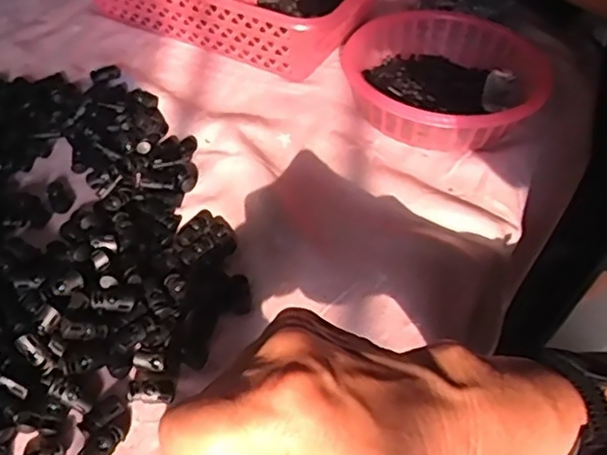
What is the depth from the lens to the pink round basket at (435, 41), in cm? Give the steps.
Edges: (345, 80), (552, 80)
Actual span parallel to the image plane ≈ 18.2 cm
Apparent span = 552 - 345 = 207 px
Focal length ≈ 620 px
Depth = focal length × actual span / apparent span = 620 × 18.2 / 207 = 54.5 cm
